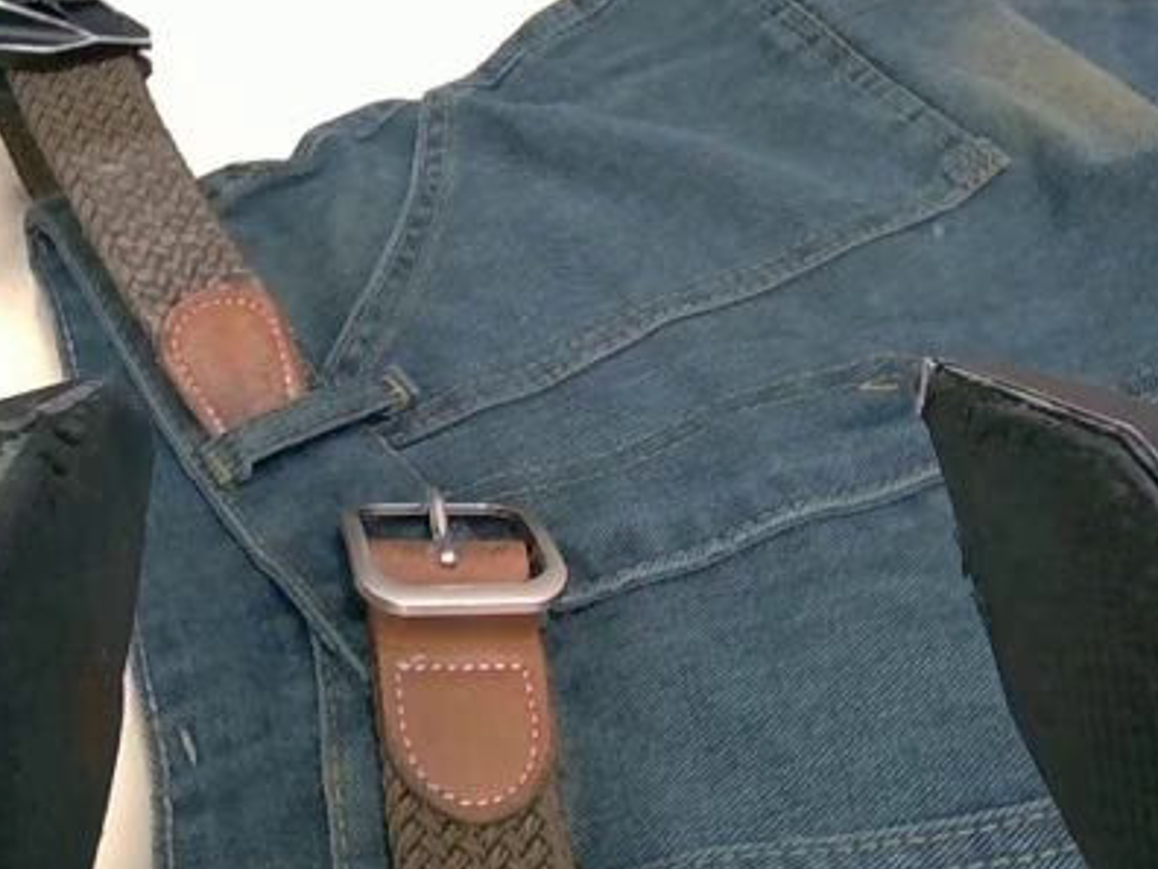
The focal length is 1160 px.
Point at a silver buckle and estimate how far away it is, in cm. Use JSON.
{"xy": [524, 598], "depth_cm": 21.5}
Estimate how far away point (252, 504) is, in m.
0.255
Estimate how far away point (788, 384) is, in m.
0.280
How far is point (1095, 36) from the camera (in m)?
0.393
